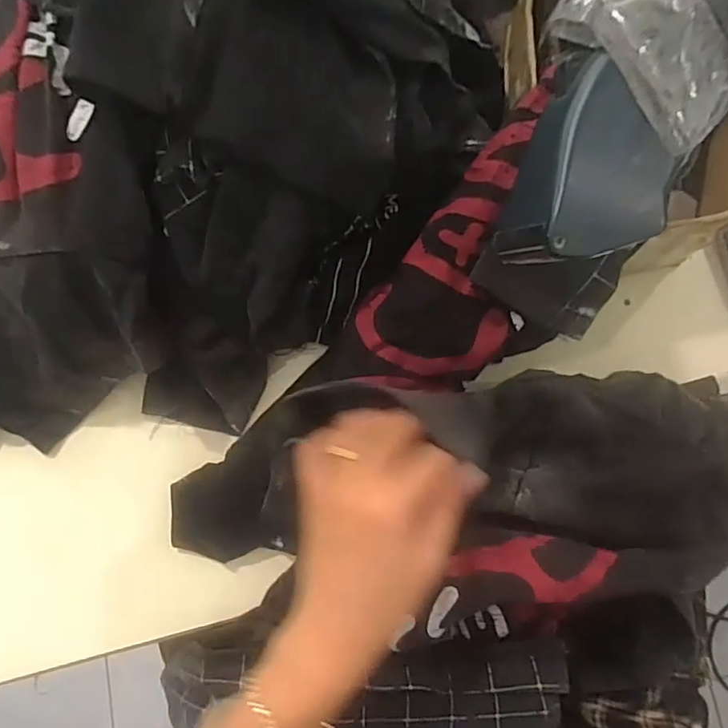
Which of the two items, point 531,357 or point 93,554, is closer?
point 93,554

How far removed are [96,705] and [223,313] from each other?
102.1 cm

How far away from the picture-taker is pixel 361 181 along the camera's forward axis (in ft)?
1.271

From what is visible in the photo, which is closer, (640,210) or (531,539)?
(640,210)

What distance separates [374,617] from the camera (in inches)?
10.85

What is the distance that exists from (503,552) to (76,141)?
0.374 m

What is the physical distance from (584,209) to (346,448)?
16.0 cm

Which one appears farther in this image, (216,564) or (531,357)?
(531,357)

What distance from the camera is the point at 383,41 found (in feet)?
1.232

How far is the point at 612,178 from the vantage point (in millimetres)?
228

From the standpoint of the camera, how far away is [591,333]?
514 millimetres

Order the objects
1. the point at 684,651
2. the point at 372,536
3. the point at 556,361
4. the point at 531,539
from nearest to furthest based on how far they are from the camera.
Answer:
the point at 372,536
the point at 531,539
the point at 684,651
the point at 556,361

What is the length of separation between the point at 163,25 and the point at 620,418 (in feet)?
1.238

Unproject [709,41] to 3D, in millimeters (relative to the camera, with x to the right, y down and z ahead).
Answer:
(125, -115, 225)

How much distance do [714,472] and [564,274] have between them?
0.591 ft

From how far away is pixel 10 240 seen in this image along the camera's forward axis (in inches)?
13.91

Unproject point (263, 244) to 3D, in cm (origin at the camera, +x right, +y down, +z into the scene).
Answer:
(-6.8, -7.7, 37.9)

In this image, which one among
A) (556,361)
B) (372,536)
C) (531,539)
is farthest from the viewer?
(556,361)

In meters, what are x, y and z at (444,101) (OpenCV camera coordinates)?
(0.054, -0.179, 0.416)

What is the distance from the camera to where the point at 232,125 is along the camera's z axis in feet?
1.139

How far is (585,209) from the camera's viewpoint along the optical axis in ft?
0.734

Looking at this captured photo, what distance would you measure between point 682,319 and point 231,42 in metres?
0.413

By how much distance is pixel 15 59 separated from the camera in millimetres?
342
